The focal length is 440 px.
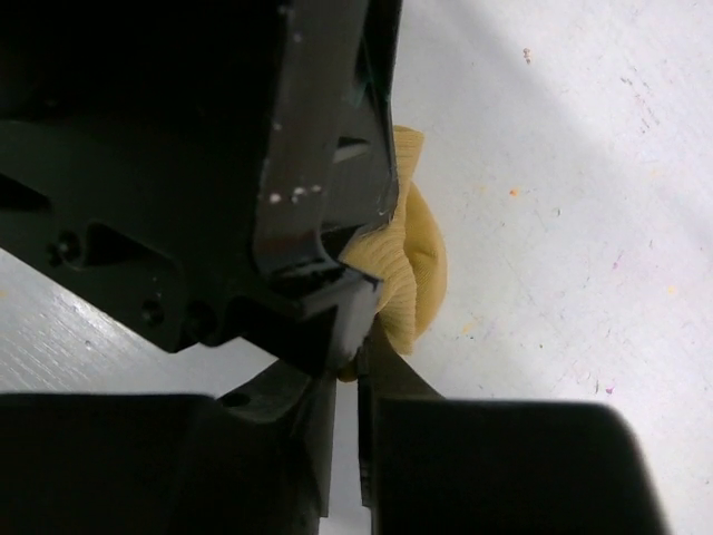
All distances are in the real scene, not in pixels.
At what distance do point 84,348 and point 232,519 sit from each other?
13.0 centimetres

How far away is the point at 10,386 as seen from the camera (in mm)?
140

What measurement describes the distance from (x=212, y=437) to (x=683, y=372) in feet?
0.75

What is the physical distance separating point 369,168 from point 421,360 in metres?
0.09

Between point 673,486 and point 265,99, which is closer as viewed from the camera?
point 265,99

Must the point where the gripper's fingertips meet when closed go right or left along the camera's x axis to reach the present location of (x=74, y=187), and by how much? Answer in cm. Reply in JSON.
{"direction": "left", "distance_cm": 2.8}

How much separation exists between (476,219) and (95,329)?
5.62 inches

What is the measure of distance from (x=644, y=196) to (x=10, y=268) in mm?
244

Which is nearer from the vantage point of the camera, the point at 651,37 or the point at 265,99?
the point at 265,99

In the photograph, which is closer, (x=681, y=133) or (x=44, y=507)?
(x=44, y=507)

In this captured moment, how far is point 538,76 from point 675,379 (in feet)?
0.49

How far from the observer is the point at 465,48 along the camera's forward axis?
17.0 centimetres

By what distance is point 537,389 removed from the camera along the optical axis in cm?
18.2

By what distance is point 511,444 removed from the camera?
3.2cm

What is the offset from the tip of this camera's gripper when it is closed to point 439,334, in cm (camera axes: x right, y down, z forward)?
(3.4, 0.9, 2.2)

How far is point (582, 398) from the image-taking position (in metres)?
0.19

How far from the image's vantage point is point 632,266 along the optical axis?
19.0 cm

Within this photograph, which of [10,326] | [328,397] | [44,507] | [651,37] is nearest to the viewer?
[44,507]

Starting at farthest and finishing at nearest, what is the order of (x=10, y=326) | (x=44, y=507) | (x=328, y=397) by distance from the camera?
(x=10, y=326), (x=328, y=397), (x=44, y=507)

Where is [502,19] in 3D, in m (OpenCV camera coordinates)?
(0.055, -0.098, 0.174)

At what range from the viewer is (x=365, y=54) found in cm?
8.9

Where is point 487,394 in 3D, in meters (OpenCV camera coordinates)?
(0.049, 0.052, 0.177)

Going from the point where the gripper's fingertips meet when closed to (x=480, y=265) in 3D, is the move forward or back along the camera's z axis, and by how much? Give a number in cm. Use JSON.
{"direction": "forward", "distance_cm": 2.5}

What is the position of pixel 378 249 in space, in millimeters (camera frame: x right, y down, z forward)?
(4, -5, 133)

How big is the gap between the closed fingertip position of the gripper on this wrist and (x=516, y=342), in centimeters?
7.5

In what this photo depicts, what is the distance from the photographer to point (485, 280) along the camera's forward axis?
0.17 m

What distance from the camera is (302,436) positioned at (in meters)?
0.06
